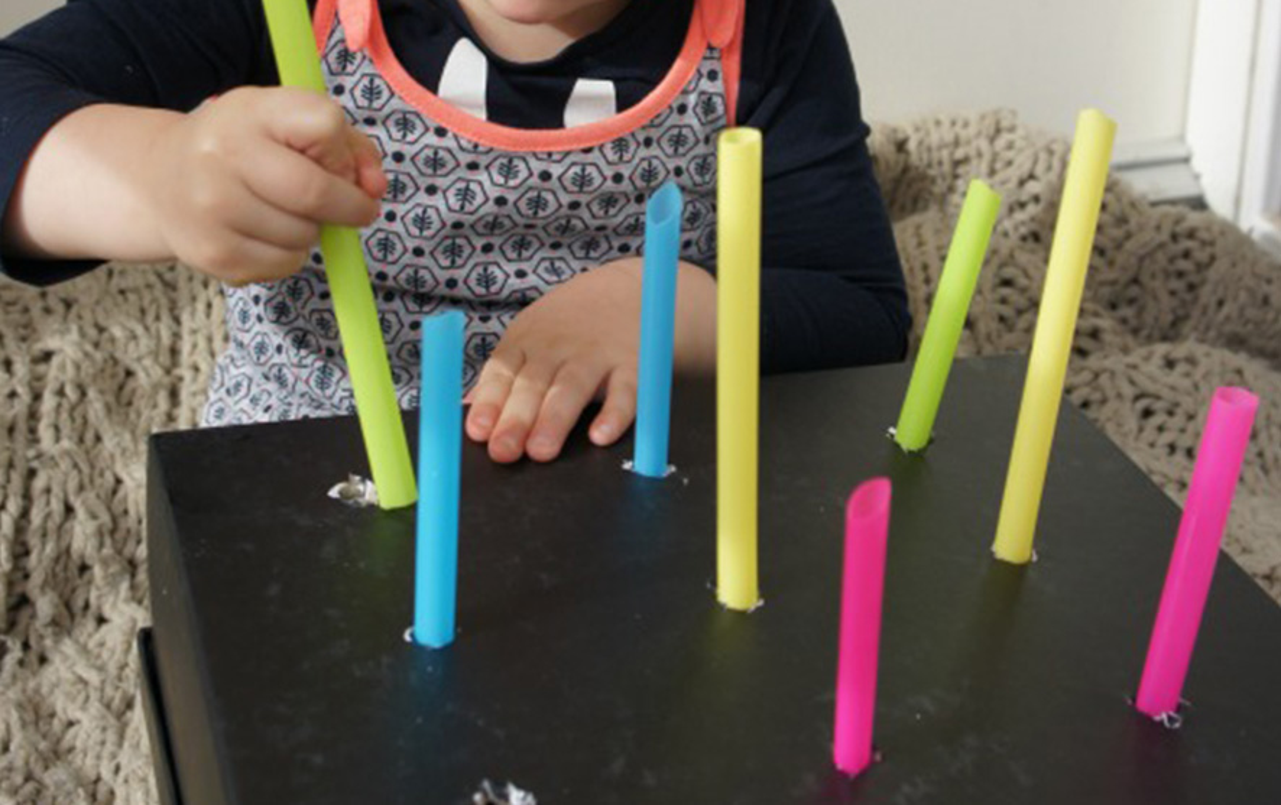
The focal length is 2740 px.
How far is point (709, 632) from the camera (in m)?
0.728
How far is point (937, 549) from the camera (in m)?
0.771
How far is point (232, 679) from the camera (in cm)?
70.0
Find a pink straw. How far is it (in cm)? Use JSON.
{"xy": [1197, 549], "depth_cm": 69.5}
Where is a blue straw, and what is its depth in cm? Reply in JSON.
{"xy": [440, 479], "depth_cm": 70.6}
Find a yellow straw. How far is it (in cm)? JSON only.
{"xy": [738, 367], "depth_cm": 70.4}
